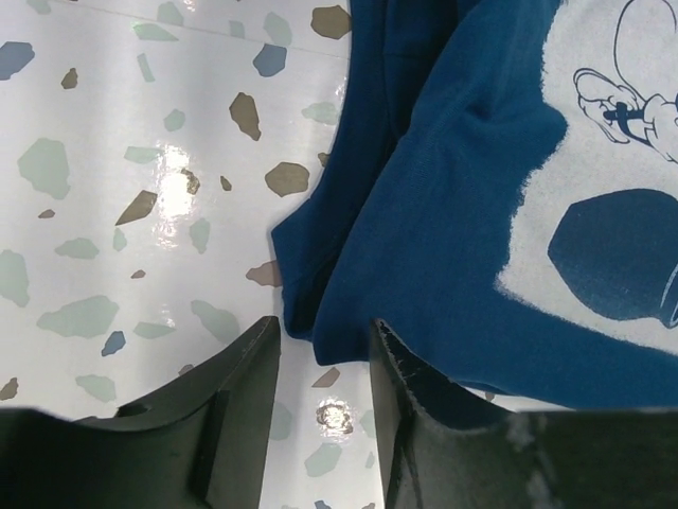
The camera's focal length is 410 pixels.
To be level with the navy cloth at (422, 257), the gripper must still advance 2.7 centimeters.
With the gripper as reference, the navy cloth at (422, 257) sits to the right.
